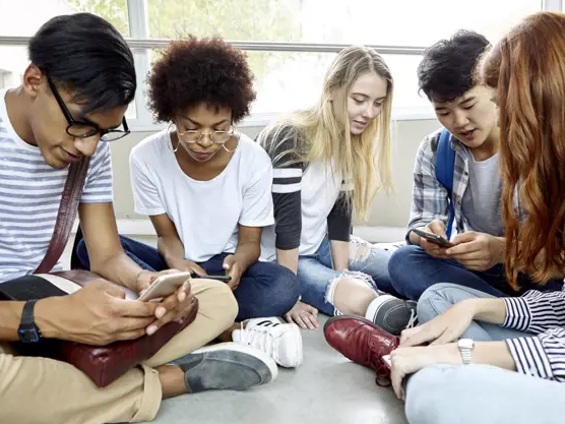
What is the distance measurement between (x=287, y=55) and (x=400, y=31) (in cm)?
68

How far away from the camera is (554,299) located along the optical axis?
1.10m

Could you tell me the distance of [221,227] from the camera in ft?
5.41

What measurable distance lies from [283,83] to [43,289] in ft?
7.24

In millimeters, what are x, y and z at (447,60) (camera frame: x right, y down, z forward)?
(440, -403, 1452)

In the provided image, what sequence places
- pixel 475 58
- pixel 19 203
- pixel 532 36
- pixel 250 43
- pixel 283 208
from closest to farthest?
pixel 532 36 < pixel 19 203 < pixel 475 58 < pixel 283 208 < pixel 250 43

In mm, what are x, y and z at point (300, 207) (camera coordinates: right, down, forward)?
(58, -13, 1769)

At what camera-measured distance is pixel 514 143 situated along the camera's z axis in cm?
91

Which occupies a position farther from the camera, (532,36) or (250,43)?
(250,43)

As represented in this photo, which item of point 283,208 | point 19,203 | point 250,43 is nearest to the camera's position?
point 19,203

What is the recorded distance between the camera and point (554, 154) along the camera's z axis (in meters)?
0.89

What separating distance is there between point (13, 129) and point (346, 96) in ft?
3.43

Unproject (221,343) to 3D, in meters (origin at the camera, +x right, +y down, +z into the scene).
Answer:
(-0.15, 0.33, 1.36)

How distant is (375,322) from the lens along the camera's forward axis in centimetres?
156

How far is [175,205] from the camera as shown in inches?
64.2

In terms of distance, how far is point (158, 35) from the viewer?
3.04 meters

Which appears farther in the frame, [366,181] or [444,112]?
[366,181]

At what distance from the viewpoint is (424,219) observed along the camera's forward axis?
1.72 metres

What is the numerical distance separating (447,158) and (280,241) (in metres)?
0.58

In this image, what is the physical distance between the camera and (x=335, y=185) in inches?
74.4

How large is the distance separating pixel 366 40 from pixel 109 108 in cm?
227

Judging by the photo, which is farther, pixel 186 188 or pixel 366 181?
pixel 366 181

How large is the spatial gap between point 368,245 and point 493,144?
26.3 inches
